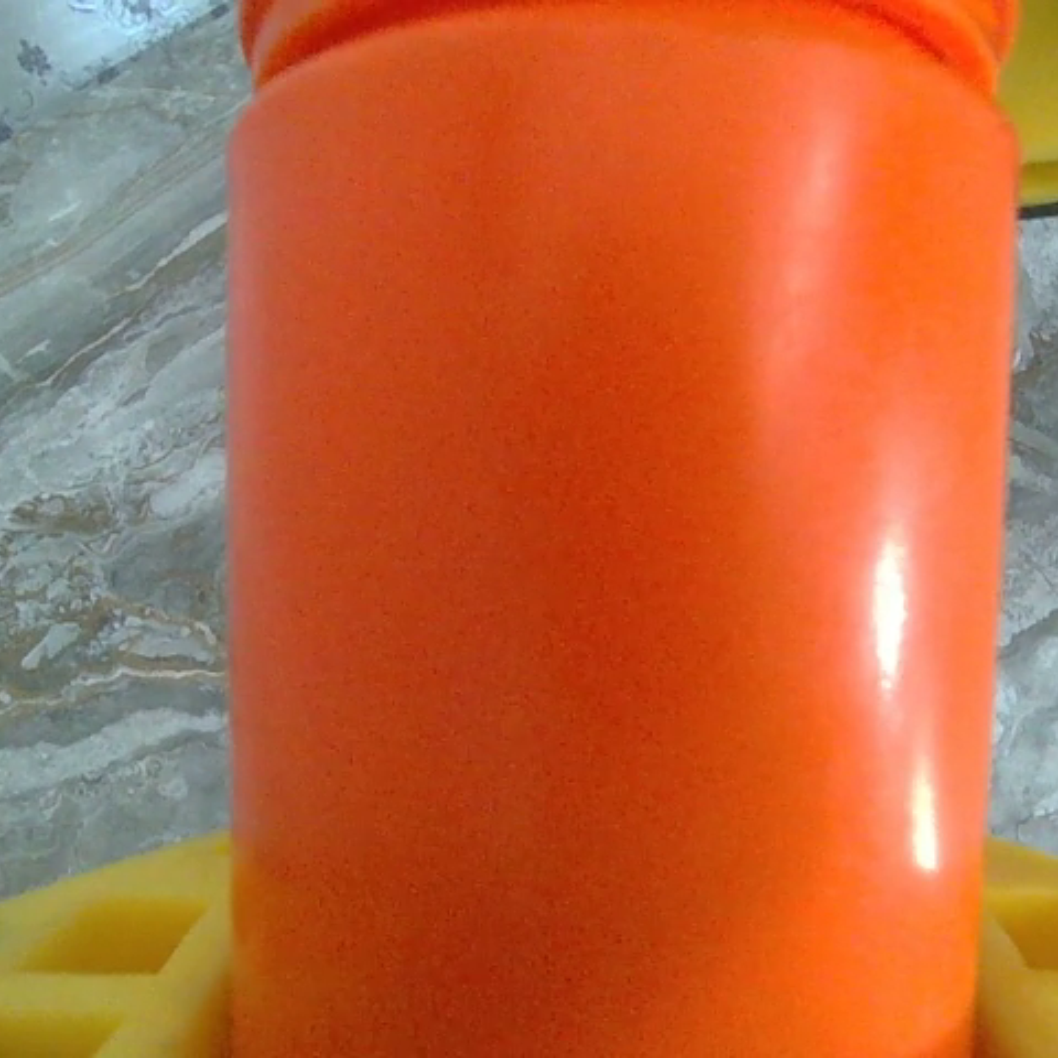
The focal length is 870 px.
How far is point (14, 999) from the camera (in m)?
0.056
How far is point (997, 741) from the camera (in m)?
0.219
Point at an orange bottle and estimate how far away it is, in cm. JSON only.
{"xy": [620, 296], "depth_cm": 4.9}
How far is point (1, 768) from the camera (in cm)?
21.7
